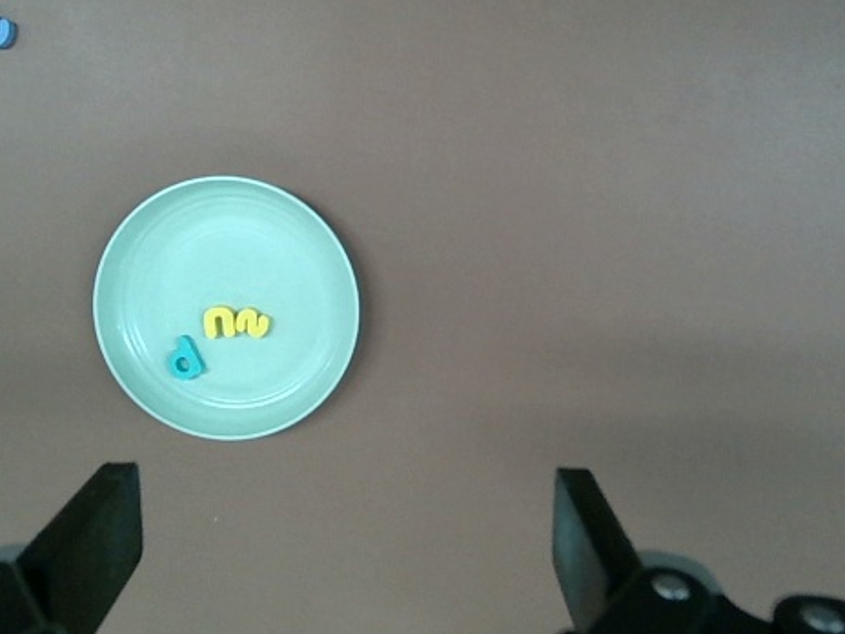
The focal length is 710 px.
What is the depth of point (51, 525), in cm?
12.3
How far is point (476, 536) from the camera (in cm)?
55.7
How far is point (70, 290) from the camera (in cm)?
54.9
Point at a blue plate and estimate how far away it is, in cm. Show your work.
Position in the image: (223, 241)
Endpoints: (93, 308), (357, 308)
Size in pixels = 357 - 93 = 264 px
Physical size: about 19.8 cm
Depth = focal length * physical size / size in pixels = 710 * 19.8 / 264 = 53.2 cm
